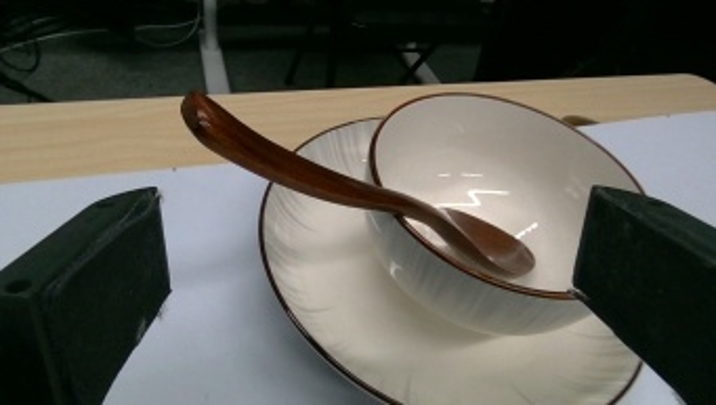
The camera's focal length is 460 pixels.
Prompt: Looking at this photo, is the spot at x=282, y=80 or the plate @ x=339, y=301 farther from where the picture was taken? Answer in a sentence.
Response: Of the spot at x=282, y=80 and the plate @ x=339, y=301, the one with the larger depth is the spot at x=282, y=80.

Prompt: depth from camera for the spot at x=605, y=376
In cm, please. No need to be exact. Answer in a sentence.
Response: From the viewpoint of this photo, the spot at x=605, y=376 is 18 cm away.

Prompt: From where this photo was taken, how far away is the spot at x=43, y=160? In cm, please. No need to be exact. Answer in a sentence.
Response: The distance from the camera to the spot at x=43, y=160 is 27 cm.

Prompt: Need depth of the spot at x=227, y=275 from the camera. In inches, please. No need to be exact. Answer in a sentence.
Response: The spot at x=227, y=275 sits 8 in from the camera.

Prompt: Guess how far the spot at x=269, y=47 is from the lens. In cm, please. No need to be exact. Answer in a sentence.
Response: Along the camera's viewing axis, the spot at x=269, y=47 is 161 cm out.

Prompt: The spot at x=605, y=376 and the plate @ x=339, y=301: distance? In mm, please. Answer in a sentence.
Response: Taking depth into account, the spot at x=605, y=376 and the plate @ x=339, y=301 are 111 mm apart.

